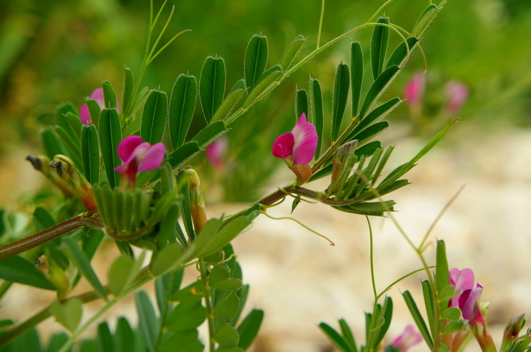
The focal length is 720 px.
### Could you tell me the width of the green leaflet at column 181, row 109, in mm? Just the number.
6

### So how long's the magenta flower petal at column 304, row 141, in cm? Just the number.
1.2

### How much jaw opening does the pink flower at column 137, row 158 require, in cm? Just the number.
1.2

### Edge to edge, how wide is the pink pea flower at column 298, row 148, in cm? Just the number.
1.0

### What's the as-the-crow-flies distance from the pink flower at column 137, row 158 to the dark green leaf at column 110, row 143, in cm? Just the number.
1.5

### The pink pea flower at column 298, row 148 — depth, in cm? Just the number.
17.0

